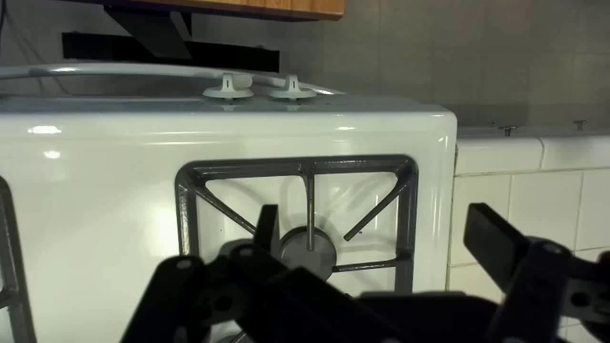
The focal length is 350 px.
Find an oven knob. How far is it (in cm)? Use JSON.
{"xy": [291, 92], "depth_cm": 39.4}
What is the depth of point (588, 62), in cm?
142.0
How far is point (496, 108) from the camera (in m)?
1.356
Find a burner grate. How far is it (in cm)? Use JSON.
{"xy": [200, 172], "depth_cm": 33.0}
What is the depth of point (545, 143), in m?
0.418
